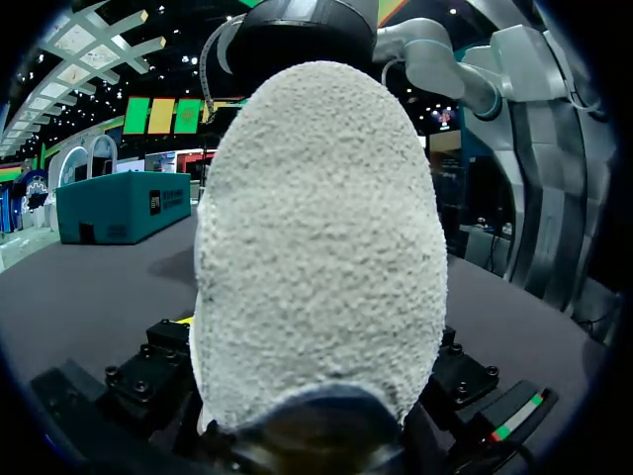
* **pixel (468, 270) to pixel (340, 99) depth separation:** 22.0 cm
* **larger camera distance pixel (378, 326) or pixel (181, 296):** pixel (181, 296)
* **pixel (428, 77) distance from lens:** 29.4 cm
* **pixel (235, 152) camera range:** 4.9 cm
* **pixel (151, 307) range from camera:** 14.4 cm
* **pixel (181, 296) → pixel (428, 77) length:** 56.4 cm
